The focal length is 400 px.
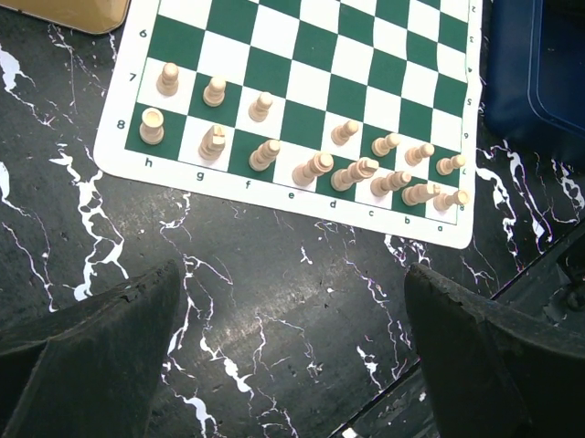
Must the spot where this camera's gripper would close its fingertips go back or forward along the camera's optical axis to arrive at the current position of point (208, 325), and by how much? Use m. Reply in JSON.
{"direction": "forward", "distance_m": 0.137}

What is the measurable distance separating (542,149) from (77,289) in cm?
45.6

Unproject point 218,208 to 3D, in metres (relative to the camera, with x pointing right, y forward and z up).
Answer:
(-0.056, 0.299, 0.008)

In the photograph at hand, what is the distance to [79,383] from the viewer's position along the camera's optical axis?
0.265 feet

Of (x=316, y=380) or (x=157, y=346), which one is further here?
(x=316, y=380)

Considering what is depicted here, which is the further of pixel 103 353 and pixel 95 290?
pixel 95 290

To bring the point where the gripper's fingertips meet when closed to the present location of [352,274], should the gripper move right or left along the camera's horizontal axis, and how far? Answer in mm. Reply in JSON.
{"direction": "right", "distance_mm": 51}

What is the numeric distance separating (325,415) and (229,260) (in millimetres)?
144

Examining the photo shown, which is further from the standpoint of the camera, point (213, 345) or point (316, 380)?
point (316, 380)

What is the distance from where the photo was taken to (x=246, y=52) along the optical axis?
1.060 ft

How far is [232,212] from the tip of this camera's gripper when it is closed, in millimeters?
161

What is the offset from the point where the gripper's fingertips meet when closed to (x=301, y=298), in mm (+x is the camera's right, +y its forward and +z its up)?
(8, 163, -44)

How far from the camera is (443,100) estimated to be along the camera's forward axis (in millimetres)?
389

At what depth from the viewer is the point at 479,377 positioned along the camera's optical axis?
0.09 m

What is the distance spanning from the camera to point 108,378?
0.09m

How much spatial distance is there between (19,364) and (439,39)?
439 mm

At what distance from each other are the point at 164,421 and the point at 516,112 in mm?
402

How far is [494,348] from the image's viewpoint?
80mm

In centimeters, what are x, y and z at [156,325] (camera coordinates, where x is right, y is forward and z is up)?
(-4.3, 12.5, -3.4)

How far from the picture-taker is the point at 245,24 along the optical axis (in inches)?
12.83

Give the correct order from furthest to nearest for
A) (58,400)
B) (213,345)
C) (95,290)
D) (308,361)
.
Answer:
(308,361) > (213,345) > (95,290) > (58,400)

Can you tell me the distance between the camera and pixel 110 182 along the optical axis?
0.904ft

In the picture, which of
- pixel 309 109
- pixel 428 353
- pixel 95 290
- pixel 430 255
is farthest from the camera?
pixel 430 255

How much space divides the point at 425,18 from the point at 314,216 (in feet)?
0.79

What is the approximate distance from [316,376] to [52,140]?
256mm

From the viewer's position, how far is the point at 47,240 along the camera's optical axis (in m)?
0.26

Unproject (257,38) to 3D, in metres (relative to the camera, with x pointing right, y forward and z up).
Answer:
(-0.029, 0.328, 0.149)
